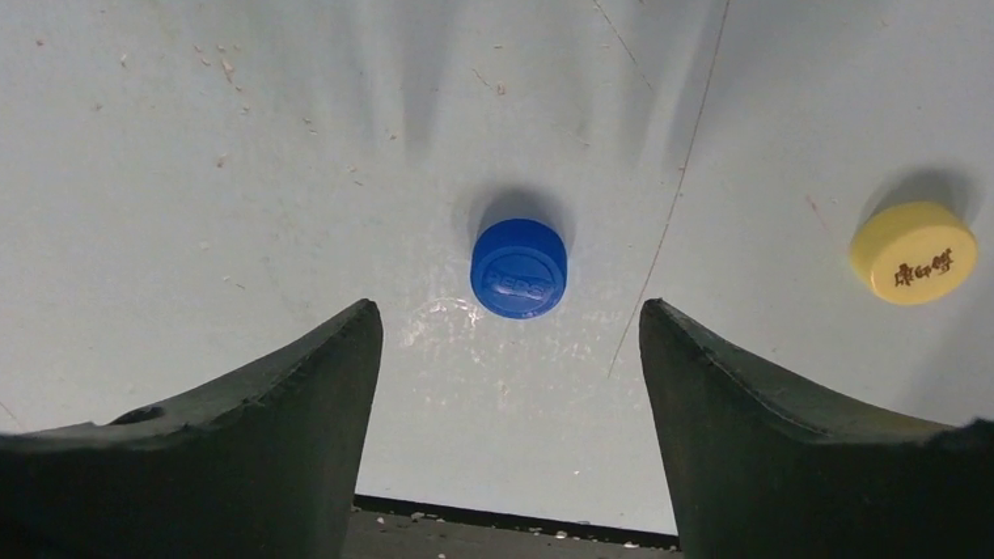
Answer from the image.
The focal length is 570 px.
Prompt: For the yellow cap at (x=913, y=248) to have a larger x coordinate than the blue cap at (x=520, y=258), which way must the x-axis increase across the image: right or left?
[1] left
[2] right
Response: [2] right

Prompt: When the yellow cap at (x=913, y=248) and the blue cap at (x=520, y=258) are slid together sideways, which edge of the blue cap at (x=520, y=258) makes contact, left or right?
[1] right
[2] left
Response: [1] right

